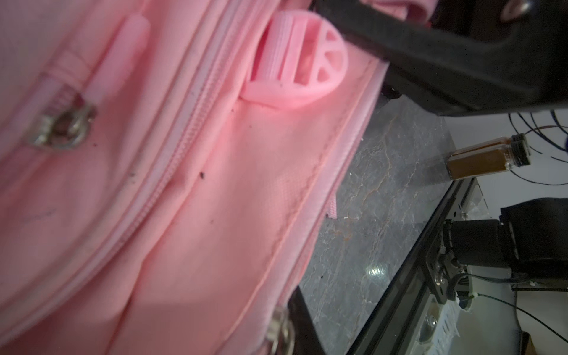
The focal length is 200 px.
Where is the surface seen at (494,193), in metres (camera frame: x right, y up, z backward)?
(0.527, -0.031, -0.491)

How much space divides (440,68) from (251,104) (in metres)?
0.069

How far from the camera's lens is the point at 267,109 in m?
0.073

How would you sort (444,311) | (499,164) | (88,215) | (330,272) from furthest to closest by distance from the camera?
(499,164), (444,311), (330,272), (88,215)

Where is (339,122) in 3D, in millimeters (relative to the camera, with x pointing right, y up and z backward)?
(20, 19, -70)

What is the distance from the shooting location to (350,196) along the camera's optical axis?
0.736 ft

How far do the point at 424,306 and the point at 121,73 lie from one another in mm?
357

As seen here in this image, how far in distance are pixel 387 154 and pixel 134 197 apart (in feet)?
0.994

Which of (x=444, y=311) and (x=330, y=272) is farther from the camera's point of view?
(x=444, y=311)

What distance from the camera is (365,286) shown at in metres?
0.207

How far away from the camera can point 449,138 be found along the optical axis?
454 mm

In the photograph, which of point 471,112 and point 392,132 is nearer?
point 471,112

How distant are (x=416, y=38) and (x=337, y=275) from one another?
17.9 cm

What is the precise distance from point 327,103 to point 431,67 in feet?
0.127

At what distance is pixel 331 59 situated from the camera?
7.1cm

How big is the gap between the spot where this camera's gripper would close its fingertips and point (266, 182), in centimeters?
5.7

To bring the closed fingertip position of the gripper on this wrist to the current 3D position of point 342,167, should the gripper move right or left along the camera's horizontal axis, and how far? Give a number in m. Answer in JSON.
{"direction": "right", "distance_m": 0.020}

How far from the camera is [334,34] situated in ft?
0.230

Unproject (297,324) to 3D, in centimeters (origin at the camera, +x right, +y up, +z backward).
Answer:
(0.5, -4.5, -6.6)

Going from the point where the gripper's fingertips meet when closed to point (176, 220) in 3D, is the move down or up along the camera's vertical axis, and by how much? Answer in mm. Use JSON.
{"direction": "up", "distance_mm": 37}

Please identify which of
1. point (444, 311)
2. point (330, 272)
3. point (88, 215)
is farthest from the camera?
point (444, 311)

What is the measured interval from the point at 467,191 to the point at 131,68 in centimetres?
58.3

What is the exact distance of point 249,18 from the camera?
65mm

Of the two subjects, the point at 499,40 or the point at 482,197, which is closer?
the point at 499,40

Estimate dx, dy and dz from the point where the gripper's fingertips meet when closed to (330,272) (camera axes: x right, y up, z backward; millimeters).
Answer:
(45, -31, -91)

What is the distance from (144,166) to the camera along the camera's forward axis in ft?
0.209

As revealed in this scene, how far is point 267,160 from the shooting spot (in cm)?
6.9
